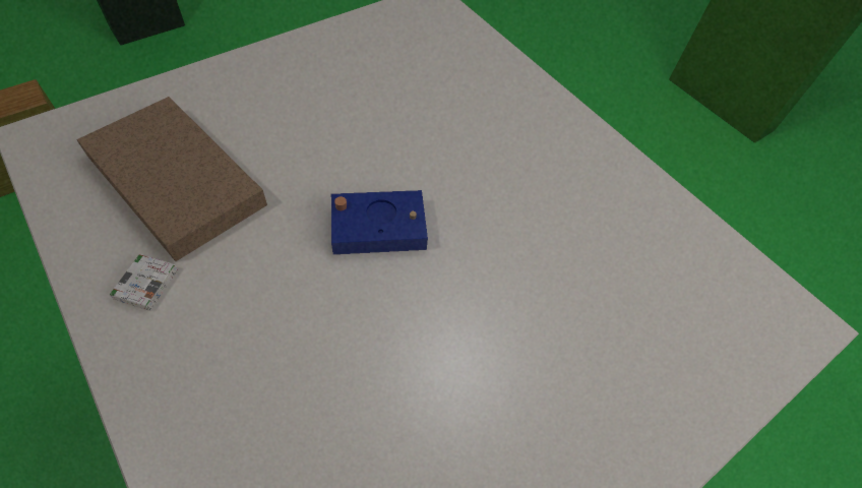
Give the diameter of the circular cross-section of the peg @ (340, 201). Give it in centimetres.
1.4cm
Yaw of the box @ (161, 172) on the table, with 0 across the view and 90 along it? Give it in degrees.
46°
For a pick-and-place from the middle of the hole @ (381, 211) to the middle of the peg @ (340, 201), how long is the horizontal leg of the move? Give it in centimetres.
5.3cm
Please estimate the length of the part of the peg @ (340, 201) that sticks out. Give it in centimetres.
1.1cm
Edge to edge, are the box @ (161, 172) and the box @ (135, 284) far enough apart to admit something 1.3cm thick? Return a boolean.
false
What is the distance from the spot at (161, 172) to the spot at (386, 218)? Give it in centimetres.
29.9cm
